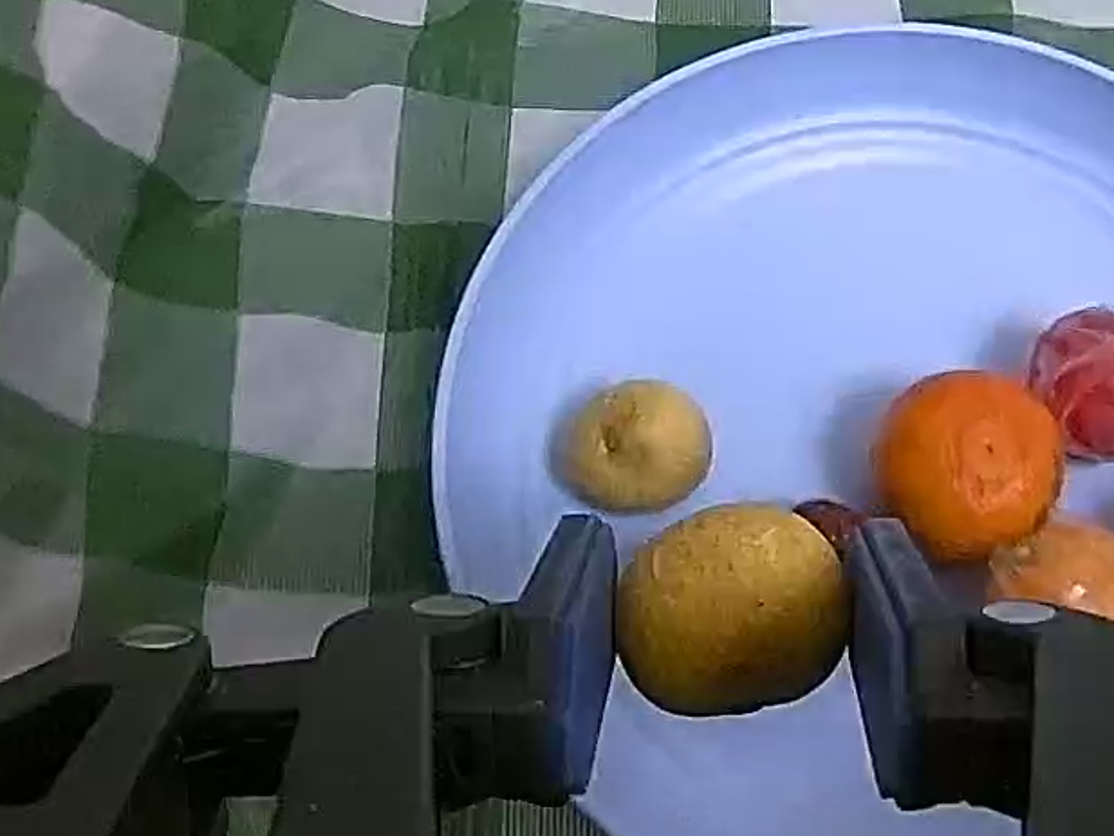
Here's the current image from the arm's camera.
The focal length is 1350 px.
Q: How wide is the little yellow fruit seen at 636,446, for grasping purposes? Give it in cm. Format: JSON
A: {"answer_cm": 3}
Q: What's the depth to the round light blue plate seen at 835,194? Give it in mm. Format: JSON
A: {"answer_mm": 299}
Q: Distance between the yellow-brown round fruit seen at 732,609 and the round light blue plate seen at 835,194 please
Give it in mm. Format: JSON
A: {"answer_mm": 180}
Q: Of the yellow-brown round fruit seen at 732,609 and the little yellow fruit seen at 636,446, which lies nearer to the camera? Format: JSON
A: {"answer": "yellow-brown round fruit"}
